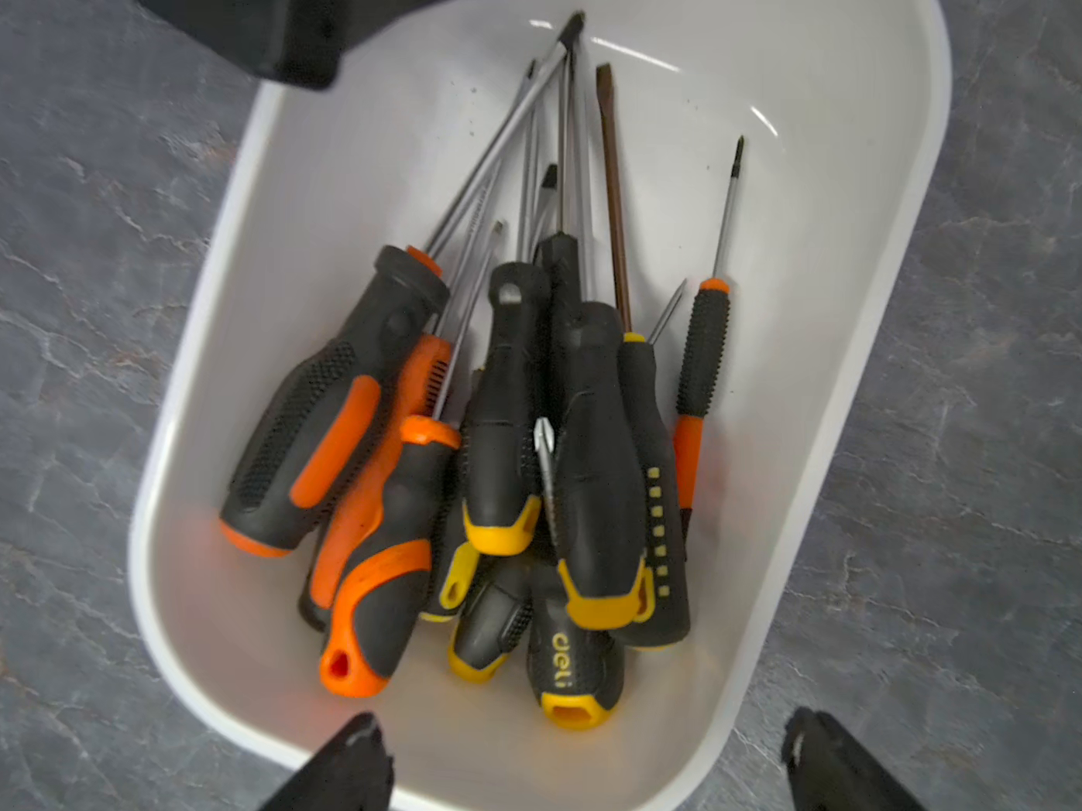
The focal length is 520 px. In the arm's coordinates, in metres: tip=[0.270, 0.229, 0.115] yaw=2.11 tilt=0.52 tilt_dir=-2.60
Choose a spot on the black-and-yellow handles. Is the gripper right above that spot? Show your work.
Black-and-yellow handles: pixel (574, 668)
Spot straight below the gripper: (586, 640)
Gap right in the image ~ -0.004 m
Gap up in the image ~ -0.008 m
Image right, in the arm's axes = (cos(yaw), sin(yaw)) = (cos(2.11), sin(2.11)) = (-0.513, 0.858)
Image up, in the arm's axes = (-sin(yaw), cos(yaw)) = (-0.858, -0.513)
Move = gap right * image right + gap up * image up = -0.004 * (-0.513, 0.858) + (-0.008) * (-0.858, -0.513) = (0.009, 0.001) m
Target = tip + move = (0.270, 0.229) + (0.009, 0.001) = (0.279, 0.230) m
Length of the move = sqrt(0.009**2 + 0.001**2) = 0.009 m
Lined up (within 0.02 m)? 0.009 < 0.02, so yes
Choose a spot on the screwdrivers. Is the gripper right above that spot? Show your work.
Screwdrivers: pixel (523, 450)
Spot straight below the gripper: (586, 640)
Gap right in the image ~ -0.019 m
Gap up in the image ~ 0.054 m
Image right, in the arm's axes = (cos(yaw), sin(yaw)) = (cos(2.11), sin(2.11)) = (-0.513, 0.858)
Image up, in the arm's axes = (-sin(yaw), cos(yaw)) = (-0.858, -0.513)
Move = gap right * image right + gap up * image up = -0.019 * (-0.513, 0.858) + 0.054 * (-0.858, -0.513) = (-0.037, -0.044) m
Target = tip + move = (0.270, 0.229) + (-0.037, -0.044) = (0.233, 0.185) m
Length of the move = sqrt((-0.037)**2 + (-0.044)**2) = 0.057 m
Lined up (within 0.02 m)? 0.057 >= 0.02, so no
